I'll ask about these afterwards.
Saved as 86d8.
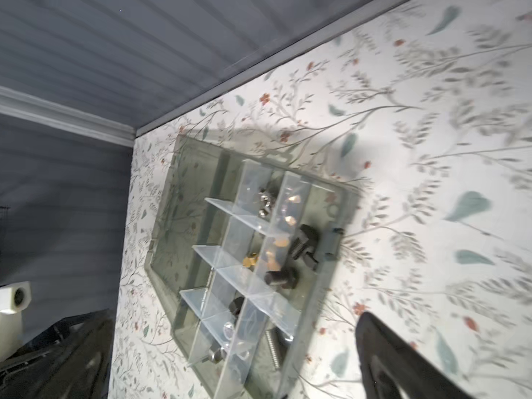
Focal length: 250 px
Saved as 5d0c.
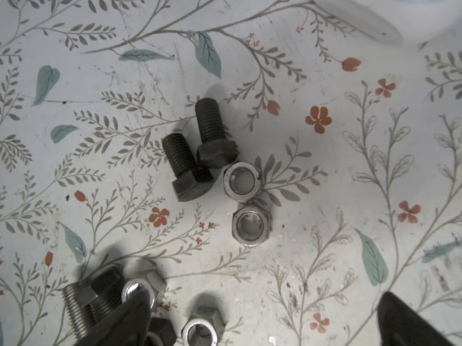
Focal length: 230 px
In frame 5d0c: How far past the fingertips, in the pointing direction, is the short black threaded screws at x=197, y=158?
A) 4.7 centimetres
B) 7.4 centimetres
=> B
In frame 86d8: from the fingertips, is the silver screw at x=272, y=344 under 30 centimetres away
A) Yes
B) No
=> A
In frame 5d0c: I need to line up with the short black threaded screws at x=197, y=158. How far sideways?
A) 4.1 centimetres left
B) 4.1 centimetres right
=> A
